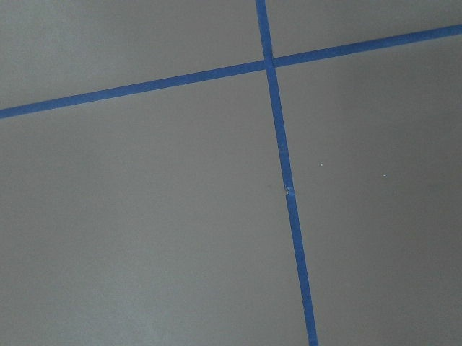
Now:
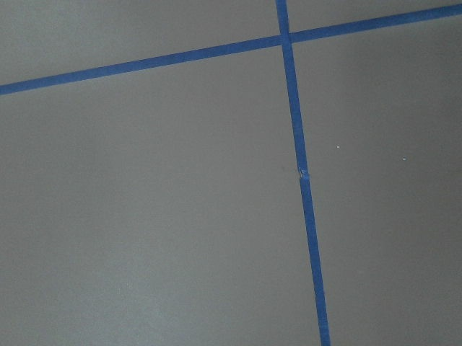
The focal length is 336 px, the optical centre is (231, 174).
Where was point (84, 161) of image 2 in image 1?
[78, 182]
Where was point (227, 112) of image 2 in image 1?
[215, 132]
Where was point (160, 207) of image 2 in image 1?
[153, 224]
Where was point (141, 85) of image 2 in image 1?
[134, 108]
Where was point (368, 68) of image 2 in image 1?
[347, 90]
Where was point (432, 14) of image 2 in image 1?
[405, 39]
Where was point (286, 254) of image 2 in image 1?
[274, 267]
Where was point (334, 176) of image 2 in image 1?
[319, 193]
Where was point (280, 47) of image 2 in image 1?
[264, 71]
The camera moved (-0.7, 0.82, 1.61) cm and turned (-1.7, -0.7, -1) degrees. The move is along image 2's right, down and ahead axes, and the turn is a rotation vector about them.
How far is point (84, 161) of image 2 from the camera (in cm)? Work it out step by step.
Same point in image 1: (78, 182)
Lens distortion: small
With the camera's turn undone = (78, 182) rotated by (1.7, 0.7, 1) degrees = (83, 169)
Disparity in y = 169 - 161 = 8 px, too small to triangulate
Depth by eye ≈ 36.4 cm
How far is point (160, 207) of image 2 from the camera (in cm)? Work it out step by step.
Same point in image 1: (153, 224)
Lens distortion: small
With the camera's turn undone = (153, 224) rotated by (1.7, 0.7, 1) degrees = (157, 212)
Disparity in y = 212 - 207 = 5 px, too small to triangulate
Depth by eye ≈ 36.1 cm
